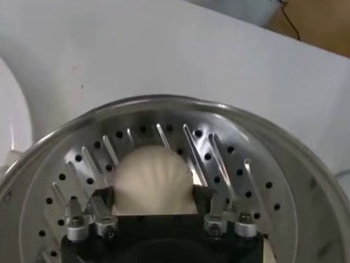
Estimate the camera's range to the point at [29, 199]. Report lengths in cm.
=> 22.3
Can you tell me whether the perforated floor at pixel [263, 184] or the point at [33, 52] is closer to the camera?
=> perforated floor at pixel [263, 184]
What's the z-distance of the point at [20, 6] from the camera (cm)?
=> 33.8
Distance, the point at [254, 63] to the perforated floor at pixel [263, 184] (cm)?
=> 20.3
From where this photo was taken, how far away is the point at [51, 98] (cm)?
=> 36.1
